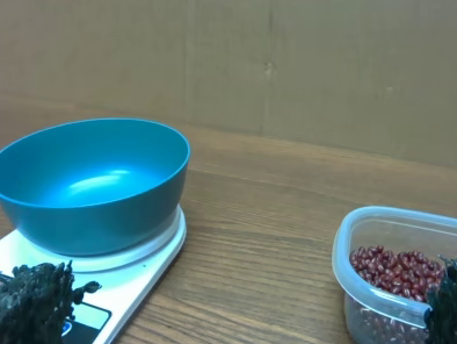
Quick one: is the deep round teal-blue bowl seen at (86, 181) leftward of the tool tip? Yes
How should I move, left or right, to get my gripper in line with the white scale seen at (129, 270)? Left
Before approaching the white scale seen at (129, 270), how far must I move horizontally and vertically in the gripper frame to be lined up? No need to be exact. Left by 11 centimeters and down by 16 centimeters
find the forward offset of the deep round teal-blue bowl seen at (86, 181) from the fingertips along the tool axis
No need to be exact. 28 centimeters
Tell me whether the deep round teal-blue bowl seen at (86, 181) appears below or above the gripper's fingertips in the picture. Above
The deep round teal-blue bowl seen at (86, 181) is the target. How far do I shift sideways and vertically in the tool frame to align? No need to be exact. Left by 18 centimeters and down by 13 centimeters
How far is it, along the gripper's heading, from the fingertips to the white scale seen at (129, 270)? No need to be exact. 17 centimeters
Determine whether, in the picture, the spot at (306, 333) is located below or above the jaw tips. Below
